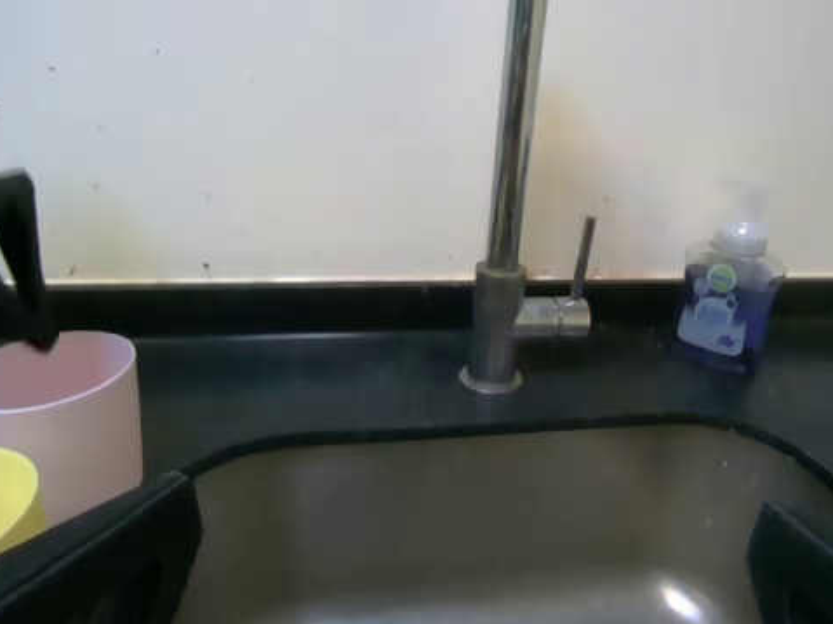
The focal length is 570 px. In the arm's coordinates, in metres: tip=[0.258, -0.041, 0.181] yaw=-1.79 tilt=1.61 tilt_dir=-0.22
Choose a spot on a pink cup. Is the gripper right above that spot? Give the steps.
Pink cup: pixel (51, 418)
Where the gripper would land: below the image
Gap right in the image: about -0.189 m
Gap up in the image: about 0.125 m
Image right, in the arm's axes = (cos(yaw), sin(yaw)) = (cos(-1.79), sin(-1.79)) = (-0.217, -0.976)
Image up, in the arm's axes = (-sin(yaw), cos(yaw)) = (0.976, -0.217)
Move = gap right * image right + gap up * image up = -0.189 * (-0.217, -0.976) + 0.125 * (0.976, -0.217) = (0.163, 0.157) m
Goal = tip + move = (0.258, -0.041) + (0.163, 0.157) = (0.421, 0.116) m
Length of the move = sqrt(0.163^2 + 0.157^2) = 0.226 m
Lined up (within 0.02 m)? 0.226 >= 0.02, so no
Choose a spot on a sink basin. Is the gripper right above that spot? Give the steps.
Sink basin: pixel (477, 524)
Where the gripper would land: below the image
Gap right in the image: about 0.000 m
Gap up in the image: about 0.229 m
Image right, in the arm's axes = (cos(yaw), sin(yaw)) = (cos(-1.79), sin(-1.79)) = (-0.217, -0.976)
Image up, in the arm's axes = (-sin(yaw), cos(yaw)) = (0.976, -0.217)
Move = gap right * image right + gap up * image up = 0.000 * (-0.217, -0.976) + 0.229 * (0.976, -0.217) = (0.224, -0.050) m
Goal = tip + move = (0.258, -0.041) + (0.224, -0.050) = (0.482, -0.091) m
Length of the move = sqrt(0.224^2 + (-0.050)^2) = 0.230 m
Lined up (within 0.02 m)? 0.230 >= 0.02, so no
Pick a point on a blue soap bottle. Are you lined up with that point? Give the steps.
Blue soap bottle: pixel (729, 296)
Where the gripper would land: below the image
Gap right in the image: about 0.207 m
Gap up in the image: about 0.365 m
Image right, in the arm's axes = (cos(yaw), sin(yaw)) = (cos(-1.79), sin(-1.79)) = (-0.217, -0.976)
Image up, in the arm's axes = (-sin(yaw), cos(yaw)) = (0.976, -0.217)
Move = gap right * image right + gap up * image up = 0.207 * (-0.217, -0.976) + 0.365 * (0.976, -0.217) = (0.311, -0.281) m
Goal = tip + move = (0.258, -0.041) + (0.311, -0.281) = (0.569, -0.322) m
Length of the move = sqrt(0.311^2 + (-0.281)^2) = 0.419 m
Lined up (within 0.02 m)? 0.419 >= 0.02, so no
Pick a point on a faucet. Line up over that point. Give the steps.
Faucet: pixel (512, 209)
Where the gripper would land: below the image
Gap right in the image: about 0.019 m
Gap up in the image: about 0.318 m
Image right, in the arm's axes = (cos(yaw), sin(yaw)) = (cos(-1.79), sin(-1.79)) = (-0.217, -0.976)
Image up, in the arm's axes = (-sin(yaw), cos(yaw)) = (0.976, -0.217)
Move = gap right * image right + gap up * image up = 0.019 * (-0.217, -0.976) + 0.318 * (0.976, -0.217) = (0.306, -0.088) m
Goal = tip + move = (0.258, -0.041) + (0.306, -0.088) = (0.564, -0.129) m
Length of the move = sqrt(0.306^2 + (-0.088)^2) = 0.318 m
Lined up already (within 0.02 m)? 0.318 >= 0.02, so no
